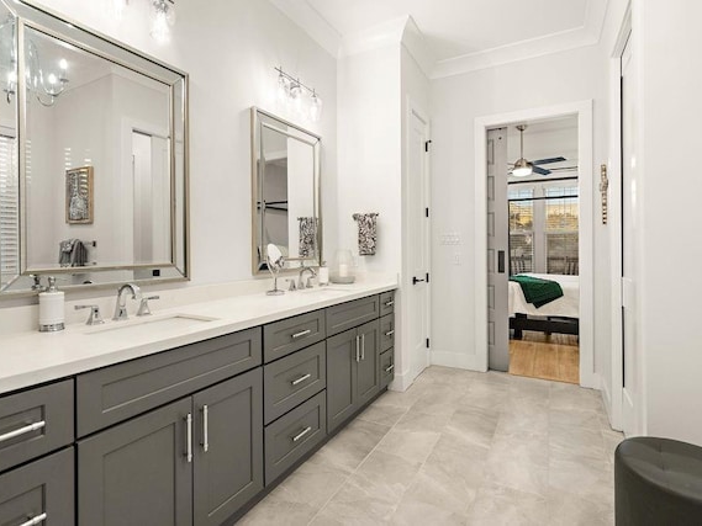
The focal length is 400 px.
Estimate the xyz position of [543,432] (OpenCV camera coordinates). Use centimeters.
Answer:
(122, 108, 254)

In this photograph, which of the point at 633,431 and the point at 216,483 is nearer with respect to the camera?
the point at 216,483

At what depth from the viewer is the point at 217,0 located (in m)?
2.28

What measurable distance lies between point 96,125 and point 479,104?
10.6 feet

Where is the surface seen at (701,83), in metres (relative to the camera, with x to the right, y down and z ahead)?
(1.45, -0.75, 1.67)

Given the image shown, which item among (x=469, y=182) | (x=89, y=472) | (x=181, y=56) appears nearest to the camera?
(x=89, y=472)

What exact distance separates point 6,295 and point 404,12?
3.10 metres

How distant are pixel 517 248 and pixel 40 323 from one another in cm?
798

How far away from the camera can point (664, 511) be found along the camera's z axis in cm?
123

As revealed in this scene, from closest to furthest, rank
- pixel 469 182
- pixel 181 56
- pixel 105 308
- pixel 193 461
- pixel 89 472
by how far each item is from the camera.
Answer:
pixel 89 472 < pixel 193 461 < pixel 105 308 < pixel 181 56 < pixel 469 182

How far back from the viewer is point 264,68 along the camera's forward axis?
2658mm

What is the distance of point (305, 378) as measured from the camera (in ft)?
6.73

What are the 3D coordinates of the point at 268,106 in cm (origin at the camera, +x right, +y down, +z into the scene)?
(-56, -106, 269)

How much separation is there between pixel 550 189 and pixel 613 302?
5733mm

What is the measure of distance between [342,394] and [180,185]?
4.97ft

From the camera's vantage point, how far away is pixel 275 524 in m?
1.68

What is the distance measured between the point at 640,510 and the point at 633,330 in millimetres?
1088

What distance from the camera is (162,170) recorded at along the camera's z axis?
1.96m

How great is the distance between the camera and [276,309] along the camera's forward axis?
187 cm

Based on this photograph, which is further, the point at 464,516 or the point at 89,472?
the point at 464,516

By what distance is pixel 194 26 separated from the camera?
7.05 feet

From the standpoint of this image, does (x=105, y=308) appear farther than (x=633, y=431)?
No

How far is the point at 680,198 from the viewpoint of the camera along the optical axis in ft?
5.56
